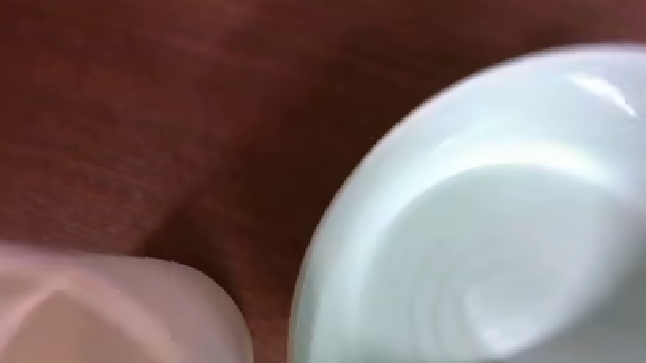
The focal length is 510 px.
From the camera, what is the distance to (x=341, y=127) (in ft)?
0.512

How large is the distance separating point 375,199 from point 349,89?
36mm

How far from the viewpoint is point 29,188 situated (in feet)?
0.517

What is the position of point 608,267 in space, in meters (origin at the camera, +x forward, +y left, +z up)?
(0.150, -0.080, -0.024)

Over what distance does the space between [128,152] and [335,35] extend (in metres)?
0.073

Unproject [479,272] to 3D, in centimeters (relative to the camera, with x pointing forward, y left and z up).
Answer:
(15.0, -4.4, -2.6)

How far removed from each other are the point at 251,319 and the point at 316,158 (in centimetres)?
5.3

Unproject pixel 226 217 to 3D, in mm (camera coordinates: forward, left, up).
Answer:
(155, 30, -11)

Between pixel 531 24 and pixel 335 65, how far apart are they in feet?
0.186

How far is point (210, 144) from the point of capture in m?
0.157

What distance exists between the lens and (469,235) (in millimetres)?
150

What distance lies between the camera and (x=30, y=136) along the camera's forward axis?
6.26 inches

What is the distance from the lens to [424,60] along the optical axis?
0.157 m

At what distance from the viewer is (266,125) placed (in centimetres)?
15.7

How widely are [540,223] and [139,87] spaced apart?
12.6 cm

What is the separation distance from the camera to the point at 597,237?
0.150 metres

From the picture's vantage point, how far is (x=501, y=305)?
0.490 ft

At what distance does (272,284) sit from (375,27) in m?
0.083
